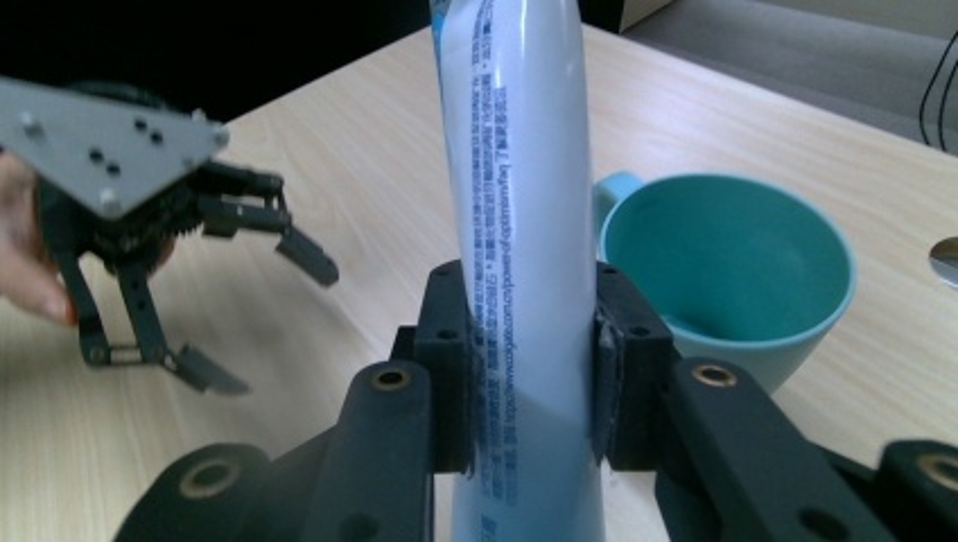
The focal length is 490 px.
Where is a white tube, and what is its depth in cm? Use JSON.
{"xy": [527, 497], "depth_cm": 8.4}
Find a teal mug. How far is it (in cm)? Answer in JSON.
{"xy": [737, 258], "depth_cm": 22.6}
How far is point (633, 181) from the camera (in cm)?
22.9
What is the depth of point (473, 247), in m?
0.09
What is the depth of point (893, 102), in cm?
127.3
